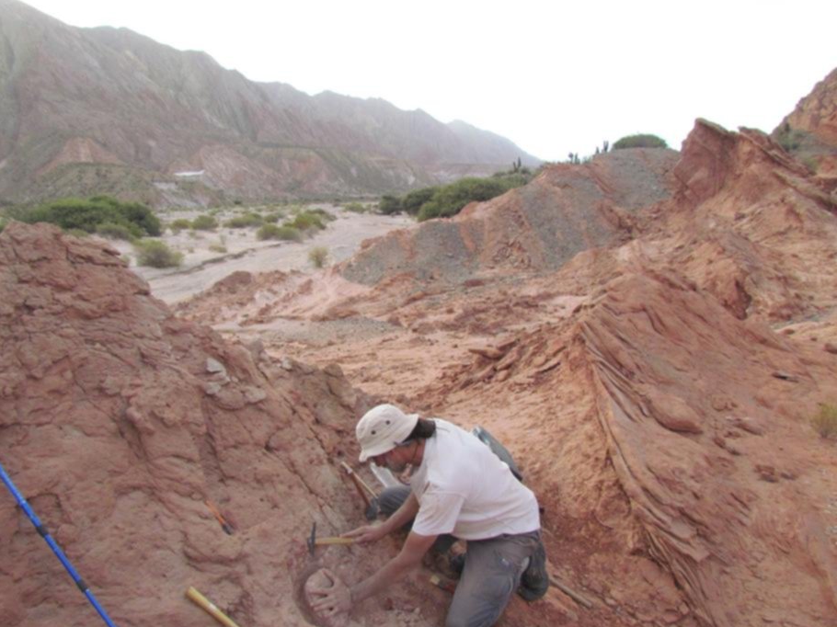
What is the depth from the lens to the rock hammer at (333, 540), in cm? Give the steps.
Opposite edges: (307, 541), (353, 541)
Real span across the view ≈ 21.9 cm
Span in the image = 353 - 307 = 46 px
Focal length ≈ 570 px
Depth = focal length * real span / span in the image = 570 * 21.9 / 46 = 271.4 cm
